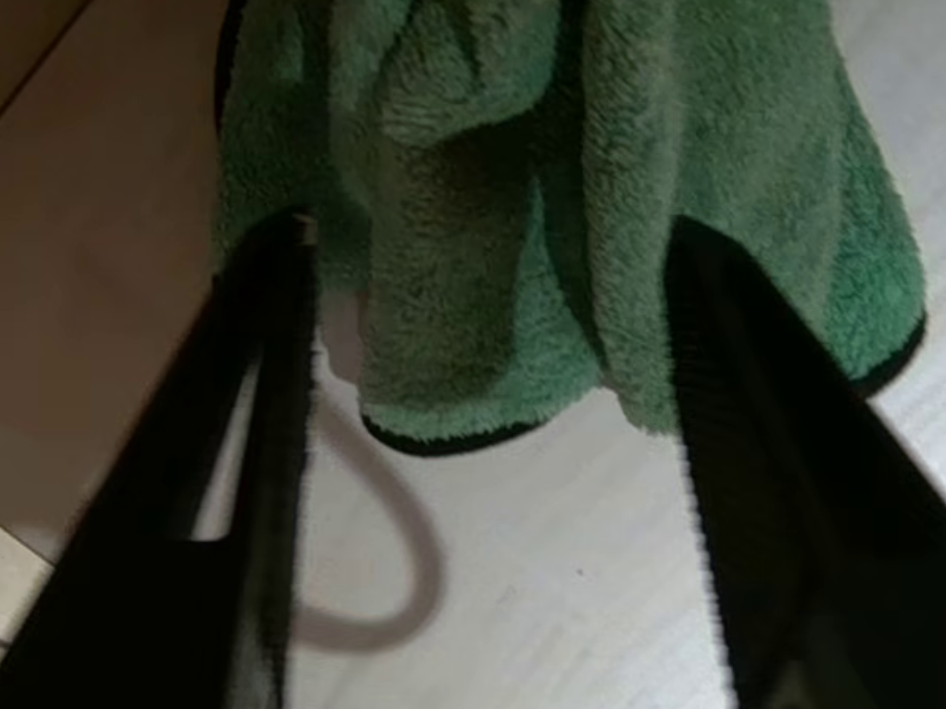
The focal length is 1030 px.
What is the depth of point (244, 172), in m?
0.20
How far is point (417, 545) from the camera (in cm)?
24.7
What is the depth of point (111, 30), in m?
0.22
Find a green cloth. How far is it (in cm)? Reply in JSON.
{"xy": [537, 68], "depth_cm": 14.2}
